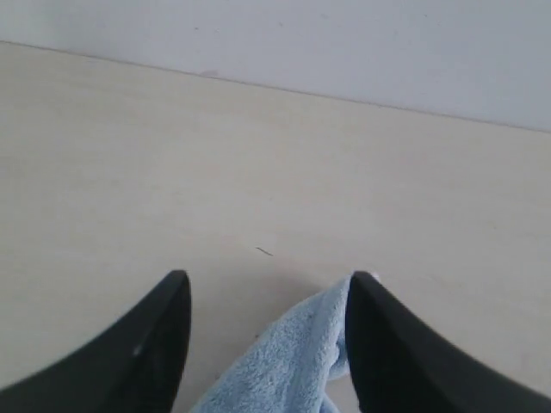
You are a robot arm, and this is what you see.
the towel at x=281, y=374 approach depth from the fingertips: 16.6 centimetres
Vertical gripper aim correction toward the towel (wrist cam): down
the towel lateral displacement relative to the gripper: right: 0.9 centimetres
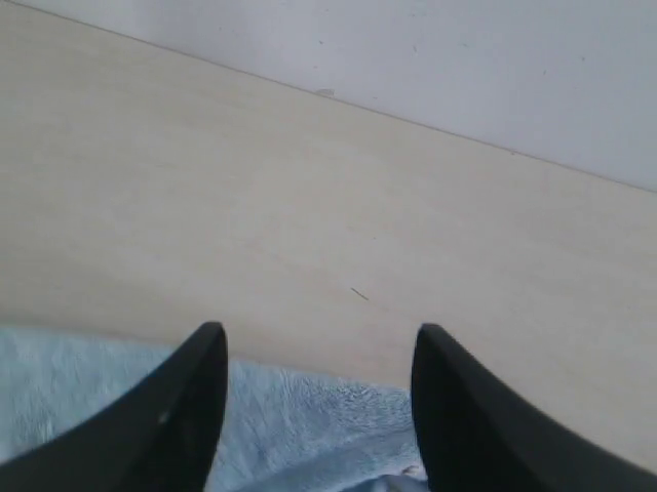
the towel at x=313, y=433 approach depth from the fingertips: 18.7 centimetres
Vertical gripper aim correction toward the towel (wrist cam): down
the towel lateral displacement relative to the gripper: left: 0.7 centimetres
